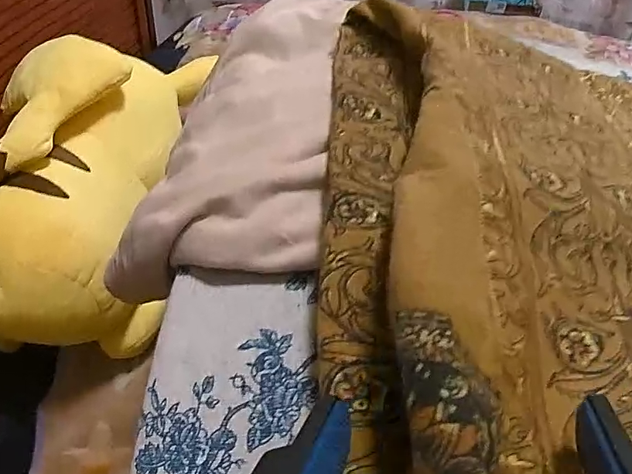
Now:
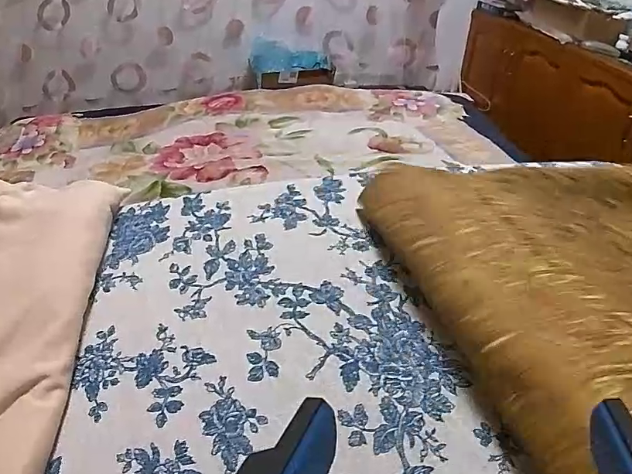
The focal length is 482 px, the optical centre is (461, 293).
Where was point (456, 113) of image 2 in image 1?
out of view
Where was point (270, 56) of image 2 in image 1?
out of view
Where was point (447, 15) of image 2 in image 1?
out of view
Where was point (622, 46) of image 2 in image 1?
out of view
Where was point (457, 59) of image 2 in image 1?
out of view
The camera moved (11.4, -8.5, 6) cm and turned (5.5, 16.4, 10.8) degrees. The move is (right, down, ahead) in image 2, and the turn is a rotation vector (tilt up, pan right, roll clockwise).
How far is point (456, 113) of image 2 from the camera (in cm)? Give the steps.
In image 1: out of view, so can't triangulate
Depth ≈ 132.5 cm
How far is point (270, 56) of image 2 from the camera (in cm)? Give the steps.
In image 1: out of view, so can't triangulate
Depth ≈ 158.4 cm
